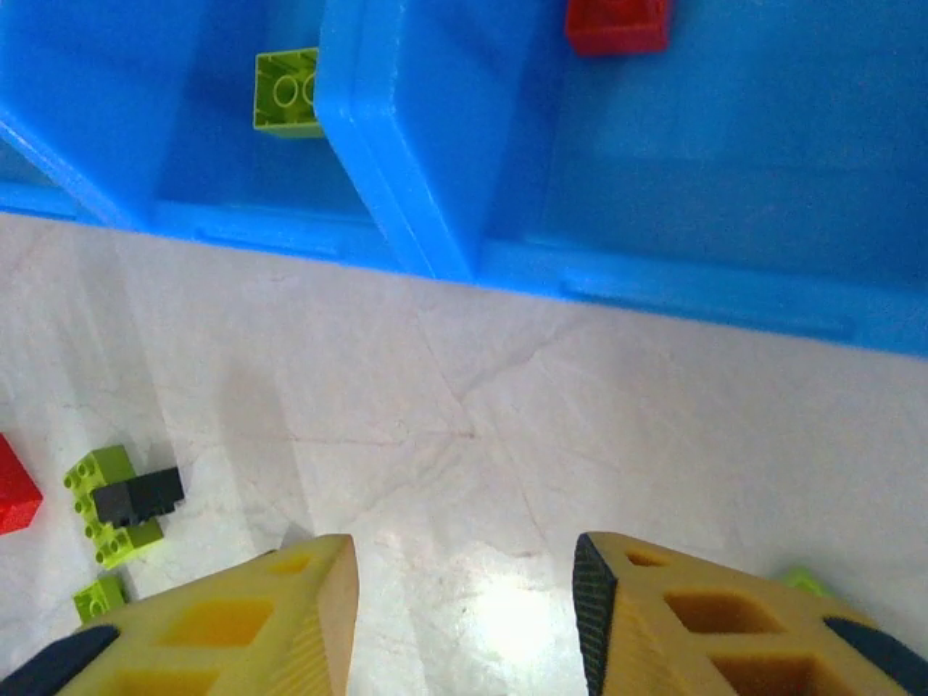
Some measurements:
In which lateral direction, left or right, does the lime-green brick at pixel 105,595 sit relative to the gripper?
=> left
Measure the sideways offset of the blue bin at pixel 732,177 from the jaws. Answer in mm. Positive means right.
=> 93
How far ahead along the tool axis is the blue bin at pixel 732,177 from the TCP in mm?
=> 133
you need to point at the lime-green brick at pixel 105,595 - up or down in your camera picture?
=> down
